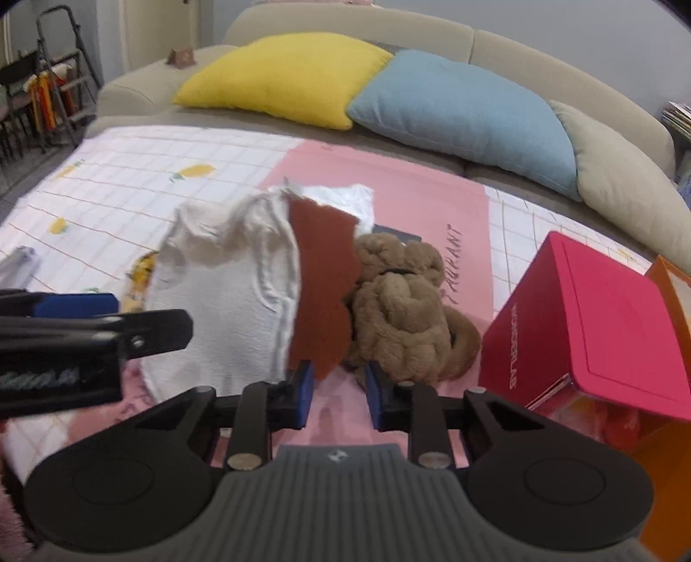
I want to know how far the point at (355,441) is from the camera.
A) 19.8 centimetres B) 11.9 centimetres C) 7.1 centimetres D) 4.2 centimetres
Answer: A
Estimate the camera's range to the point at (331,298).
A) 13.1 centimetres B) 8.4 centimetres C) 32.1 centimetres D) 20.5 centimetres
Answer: D
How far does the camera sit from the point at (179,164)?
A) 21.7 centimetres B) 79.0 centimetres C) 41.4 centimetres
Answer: C
